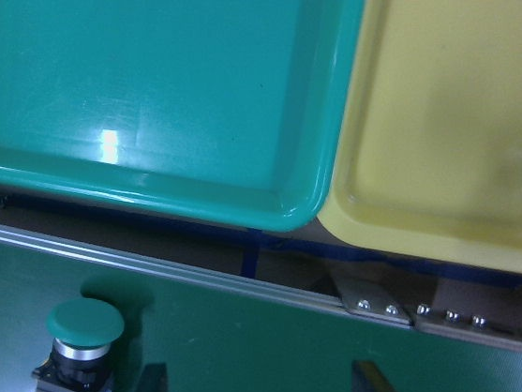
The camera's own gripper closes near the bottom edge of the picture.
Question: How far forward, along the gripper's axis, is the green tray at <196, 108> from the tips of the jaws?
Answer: 13.2 centimetres

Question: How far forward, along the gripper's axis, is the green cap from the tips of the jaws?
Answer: 7.5 centimetres

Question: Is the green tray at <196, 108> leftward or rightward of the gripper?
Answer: left

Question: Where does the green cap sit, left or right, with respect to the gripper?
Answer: left

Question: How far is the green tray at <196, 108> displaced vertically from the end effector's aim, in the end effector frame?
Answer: up: 11.8 centimetres

